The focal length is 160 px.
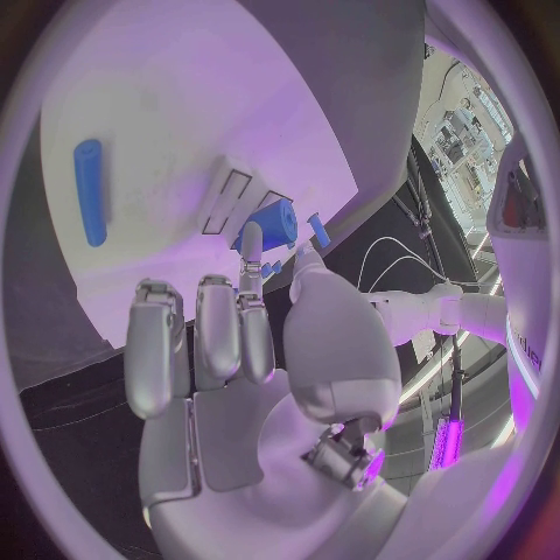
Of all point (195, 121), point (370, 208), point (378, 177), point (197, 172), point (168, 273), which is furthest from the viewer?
point (370, 208)

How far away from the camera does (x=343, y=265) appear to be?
0.711 metres

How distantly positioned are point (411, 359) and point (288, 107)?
4.467 ft

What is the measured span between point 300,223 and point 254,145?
0.157 meters

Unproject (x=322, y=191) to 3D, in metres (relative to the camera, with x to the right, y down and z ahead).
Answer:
(0.066, -0.096, 0.198)

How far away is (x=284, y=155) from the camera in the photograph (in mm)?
115

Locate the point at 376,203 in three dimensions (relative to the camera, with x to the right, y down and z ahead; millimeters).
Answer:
(351, -210, 455)

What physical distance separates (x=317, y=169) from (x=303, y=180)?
0.019m

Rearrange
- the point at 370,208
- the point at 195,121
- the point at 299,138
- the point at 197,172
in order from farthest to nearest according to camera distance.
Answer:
the point at 370,208 > the point at 299,138 > the point at 197,172 > the point at 195,121

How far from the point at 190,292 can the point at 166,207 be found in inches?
5.74

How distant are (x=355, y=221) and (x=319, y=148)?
0.430m

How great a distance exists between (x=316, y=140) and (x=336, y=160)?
0.053 metres

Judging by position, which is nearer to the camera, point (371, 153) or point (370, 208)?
point (371, 153)

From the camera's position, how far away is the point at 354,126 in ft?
0.391

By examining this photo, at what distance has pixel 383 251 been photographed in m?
0.609

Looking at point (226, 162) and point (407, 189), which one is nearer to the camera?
point (226, 162)

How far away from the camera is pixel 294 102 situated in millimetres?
78

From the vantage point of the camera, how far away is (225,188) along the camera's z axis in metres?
0.097

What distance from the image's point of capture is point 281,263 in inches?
14.60

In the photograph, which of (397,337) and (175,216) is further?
(397,337)

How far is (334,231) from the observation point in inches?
16.67

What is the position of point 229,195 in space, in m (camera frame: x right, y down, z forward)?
(-0.032, -0.048, 0.104)

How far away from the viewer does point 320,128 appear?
4.22 inches
